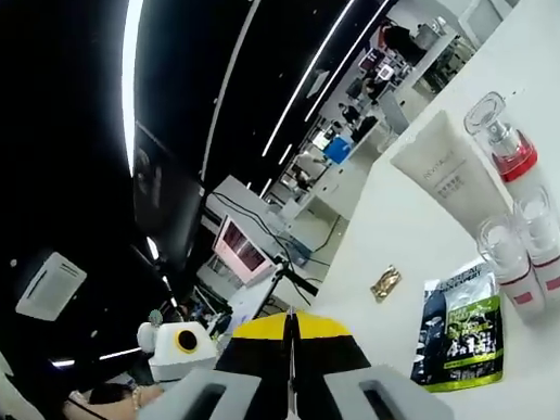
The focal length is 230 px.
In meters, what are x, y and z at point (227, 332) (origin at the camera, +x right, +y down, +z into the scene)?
(-0.198, 0.448, 0.741)

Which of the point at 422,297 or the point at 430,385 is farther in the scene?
the point at 422,297

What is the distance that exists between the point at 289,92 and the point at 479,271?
528.6 cm

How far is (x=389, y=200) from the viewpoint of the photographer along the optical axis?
63.6cm

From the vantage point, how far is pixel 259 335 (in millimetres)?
84

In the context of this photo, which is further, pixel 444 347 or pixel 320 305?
pixel 320 305

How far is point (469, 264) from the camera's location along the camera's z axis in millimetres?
214

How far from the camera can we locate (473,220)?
0.14 meters

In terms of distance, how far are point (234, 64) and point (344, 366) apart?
10.849ft

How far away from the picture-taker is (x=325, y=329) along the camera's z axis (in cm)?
8.8

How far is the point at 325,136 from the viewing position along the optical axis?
5653 millimetres

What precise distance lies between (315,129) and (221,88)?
3.38m

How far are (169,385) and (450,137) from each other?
0.32 m

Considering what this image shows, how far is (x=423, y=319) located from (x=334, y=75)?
5.92 meters

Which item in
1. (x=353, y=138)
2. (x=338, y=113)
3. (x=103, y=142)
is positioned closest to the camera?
(x=103, y=142)

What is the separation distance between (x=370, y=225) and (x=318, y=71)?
550.0 centimetres

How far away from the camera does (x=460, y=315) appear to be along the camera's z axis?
0.18m

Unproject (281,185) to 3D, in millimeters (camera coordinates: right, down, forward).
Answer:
(38, -618, 5666)

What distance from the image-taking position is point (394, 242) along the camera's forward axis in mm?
449

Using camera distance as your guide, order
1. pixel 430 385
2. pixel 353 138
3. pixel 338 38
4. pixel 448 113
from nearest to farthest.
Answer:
pixel 430 385 < pixel 448 113 < pixel 353 138 < pixel 338 38

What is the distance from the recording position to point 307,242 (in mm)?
3858

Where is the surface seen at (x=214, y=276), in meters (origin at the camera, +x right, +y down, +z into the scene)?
(-1.558, 1.551, 5.104)

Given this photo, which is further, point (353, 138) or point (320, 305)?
point (353, 138)
